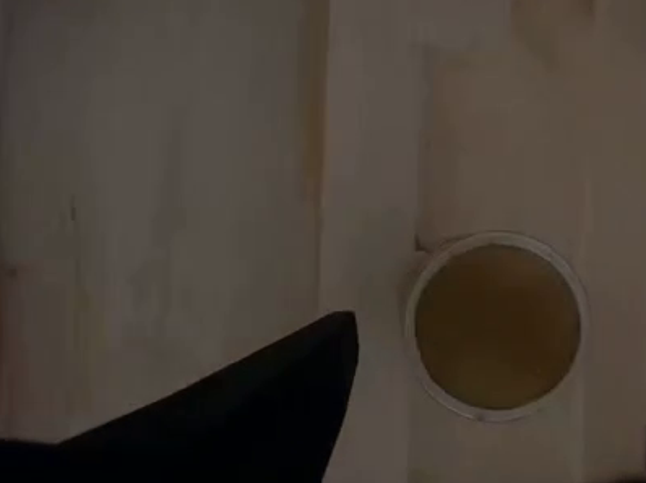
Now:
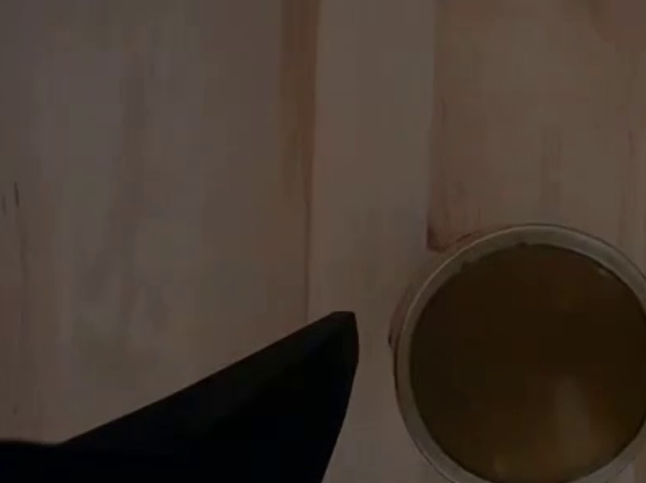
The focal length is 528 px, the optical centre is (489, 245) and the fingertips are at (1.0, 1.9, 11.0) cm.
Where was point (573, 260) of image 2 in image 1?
[524, 254]
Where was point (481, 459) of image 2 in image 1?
[461, 389]
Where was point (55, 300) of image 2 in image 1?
[102, 299]
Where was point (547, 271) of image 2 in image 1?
[509, 263]
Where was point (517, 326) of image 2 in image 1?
[487, 300]
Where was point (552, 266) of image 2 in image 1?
[510, 259]
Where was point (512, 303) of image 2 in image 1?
[485, 284]
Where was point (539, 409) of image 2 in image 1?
[500, 357]
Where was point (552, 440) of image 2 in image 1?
[508, 378]
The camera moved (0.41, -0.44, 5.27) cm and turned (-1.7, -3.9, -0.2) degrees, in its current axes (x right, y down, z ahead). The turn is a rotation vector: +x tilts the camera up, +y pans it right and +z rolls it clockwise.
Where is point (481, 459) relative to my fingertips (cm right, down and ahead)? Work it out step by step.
Match in image 1: (461, 389)
Lens distortion: small
Corrected for the turn = (461, 389) rotated by (1.7, 3.9, 0.2) degrees = (497, 372)
Disparity in y = 372 − 459 = -87 px
Pixels from centre = 372 − 245 = 127 px
Depth = (focal length × move down − pixels from centre × move ahead) / disparity = (528 × (-0.44) − 127 × 5.27) / (-87) = (-232.32 − 669.29) / (-87) = -901.61 / (-87) = 10.4 cm
Right of the camera = (x − centre x) × depth / focal length = (481 − 489) × 10.4 / 528 = -0.2 cm
Down from the camera = (y − centre y) × depth / focal length = (459 − 245) × 10.4 / 528 = 4.2 cm
From the fingertips = (right, down, depth) − fingertips = (-0.2, 4.2, 10.4) − (1.0, 1.9, 11.0) = (-1.2, 2.3, -0.6) cm
Between the fingers? no
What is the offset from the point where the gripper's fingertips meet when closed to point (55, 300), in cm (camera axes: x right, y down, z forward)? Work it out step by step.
Match in image 1: (102, 299)
Lens distortion: small
Corrected for the turn = (102, 299) rotated by (1.7, 3.9, 0.2) degrees = (155, 280)
Disparity in x = 155 − 55 = 100 px
Pixels from centre = 155 − 489 = -334 px
Depth = (focal length × move right − pixels from centre × move ahead) / disparity = (528 × 0.41 − (-334) × 5.27) / 100 = (216.48 − (-1760.18)) / 100 = 1976.66 / 100 = 19.8 cm
Right of the camera ≈ -16.5 cm
Down from the camera ≈ 2.1 cm
From the fingertips = (right, down, depth) − fingertips = (-16.5, 2.1, 19.8) − (1.0, 1.9, 11.0) = (-17.5, 0.2, 8.8) cm
Between the fingers? no
